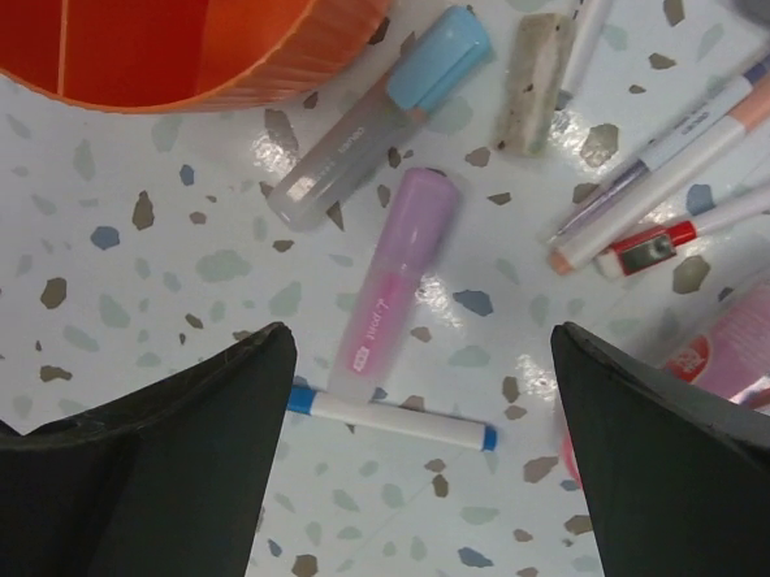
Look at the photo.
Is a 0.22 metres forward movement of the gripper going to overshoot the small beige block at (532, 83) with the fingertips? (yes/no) Yes
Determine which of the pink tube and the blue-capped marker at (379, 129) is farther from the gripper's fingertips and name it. The pink tube
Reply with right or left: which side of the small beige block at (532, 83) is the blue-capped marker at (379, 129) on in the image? Left
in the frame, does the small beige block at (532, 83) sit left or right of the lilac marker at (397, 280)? Right
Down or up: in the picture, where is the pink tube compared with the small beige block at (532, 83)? Down
